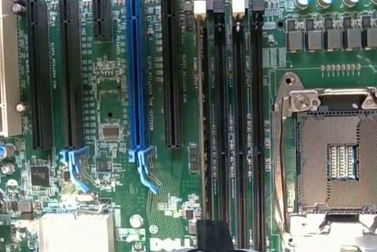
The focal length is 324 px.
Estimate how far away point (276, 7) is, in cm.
18.5
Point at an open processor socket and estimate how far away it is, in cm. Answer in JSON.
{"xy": [344, 158], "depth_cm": 18.4}
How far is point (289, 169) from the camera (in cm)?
18.7
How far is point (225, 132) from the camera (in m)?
0.188
